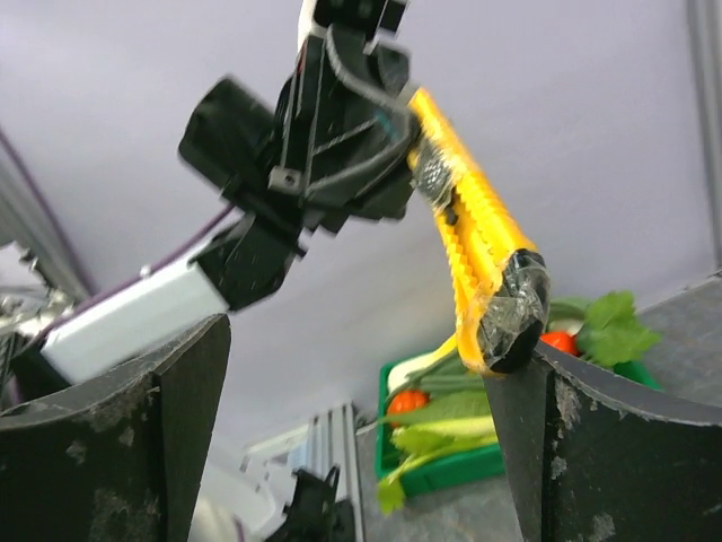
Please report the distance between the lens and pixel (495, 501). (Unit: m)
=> 0.550
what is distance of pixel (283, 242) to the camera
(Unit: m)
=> 0.324
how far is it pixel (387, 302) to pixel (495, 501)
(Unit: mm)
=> 346
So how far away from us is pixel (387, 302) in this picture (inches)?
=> 30.3
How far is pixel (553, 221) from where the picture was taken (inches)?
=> 28.7
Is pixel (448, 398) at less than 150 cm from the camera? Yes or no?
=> Yes
